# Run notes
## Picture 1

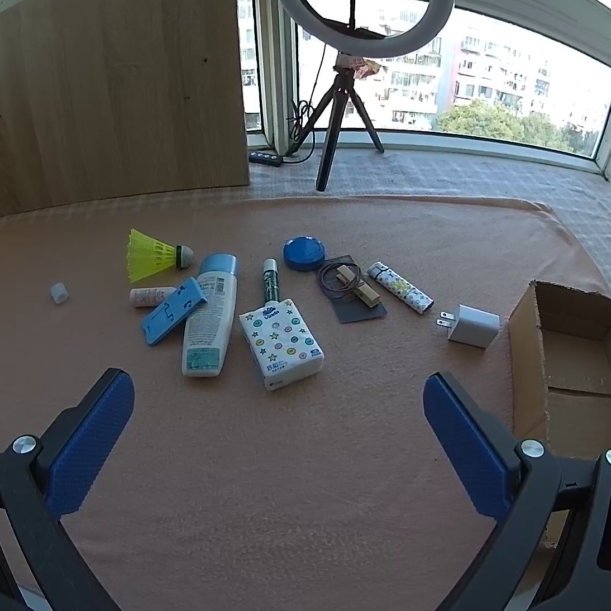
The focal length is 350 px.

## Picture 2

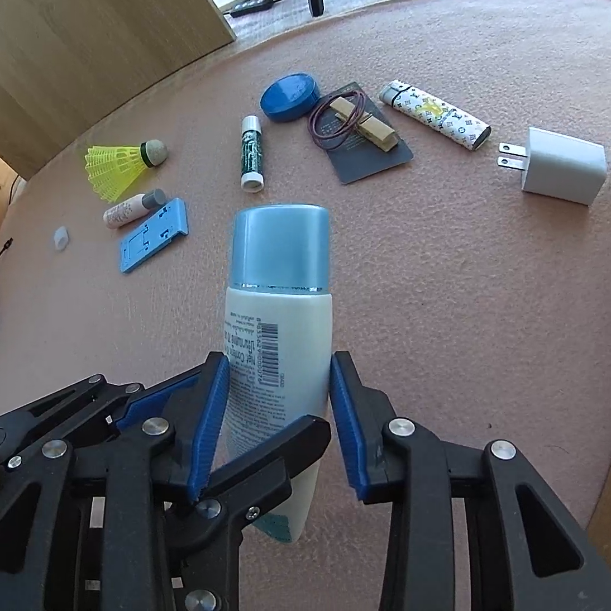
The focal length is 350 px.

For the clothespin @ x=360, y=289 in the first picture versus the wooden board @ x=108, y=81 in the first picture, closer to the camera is the clothespin.
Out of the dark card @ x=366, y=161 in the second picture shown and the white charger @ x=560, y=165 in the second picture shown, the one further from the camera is the dark card.
